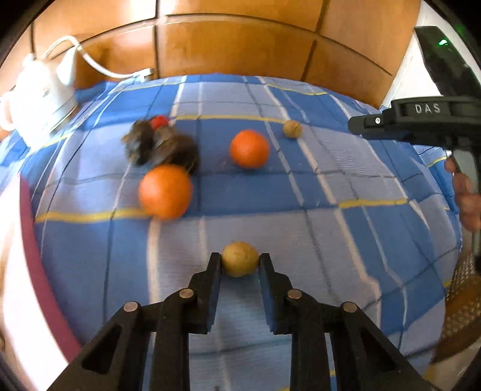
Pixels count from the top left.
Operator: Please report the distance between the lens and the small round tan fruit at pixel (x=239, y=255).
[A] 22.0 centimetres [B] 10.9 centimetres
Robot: [B]
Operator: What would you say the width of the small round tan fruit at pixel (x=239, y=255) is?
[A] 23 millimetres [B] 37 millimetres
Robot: [A]
